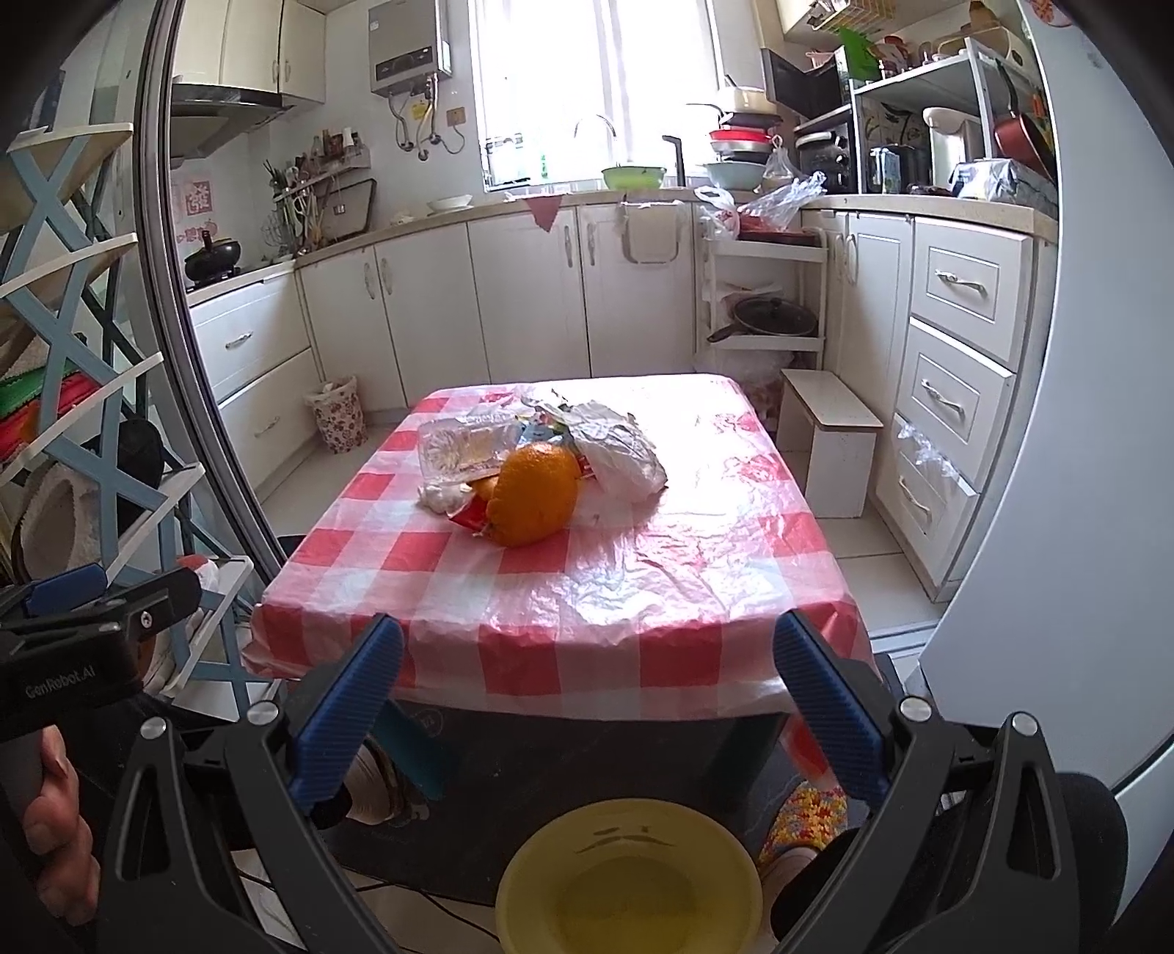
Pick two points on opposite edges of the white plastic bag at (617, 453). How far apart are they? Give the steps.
Real span: about 11.4 cm
Opposite edges: (583, 403), (649, 498)
Span in pixels = sqrt((649 - 583)^2 + (498 - 403)^2) = 116 px
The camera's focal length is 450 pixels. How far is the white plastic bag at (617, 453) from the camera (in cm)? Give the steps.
Distance = focal length * real span / span in pixels = 450 * 11.4 / 116 = 44.2 cm
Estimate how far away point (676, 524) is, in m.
0.39
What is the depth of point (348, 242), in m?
1.31
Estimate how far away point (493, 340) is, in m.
1.52
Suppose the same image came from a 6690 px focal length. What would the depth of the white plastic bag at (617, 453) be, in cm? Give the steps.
Distance = focal length * real span / span in pixels = 6690 * 11.4 / 116 = 657.5 cm
